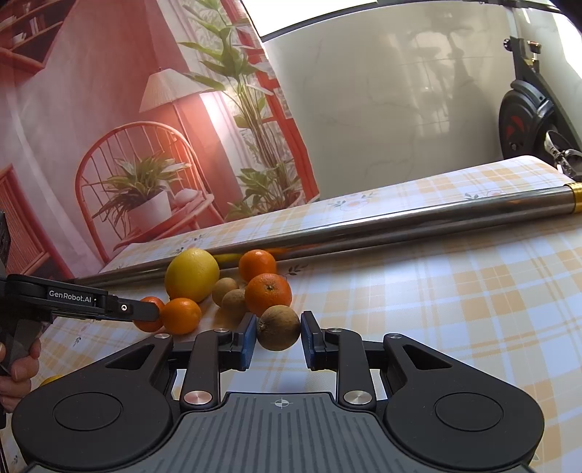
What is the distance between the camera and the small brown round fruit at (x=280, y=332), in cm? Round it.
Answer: Around 13 centimeters.
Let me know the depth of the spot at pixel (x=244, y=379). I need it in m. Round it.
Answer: Its depth is about 0.18 meters.
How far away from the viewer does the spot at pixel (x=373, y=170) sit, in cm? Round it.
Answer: Maybe 123 centimeters.
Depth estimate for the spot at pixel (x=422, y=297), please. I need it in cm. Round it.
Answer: It's about 17 centimeters away.
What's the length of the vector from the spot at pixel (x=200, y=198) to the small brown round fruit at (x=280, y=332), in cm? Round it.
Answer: Roughly 82 centimeters.
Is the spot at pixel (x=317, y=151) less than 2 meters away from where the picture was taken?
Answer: yes
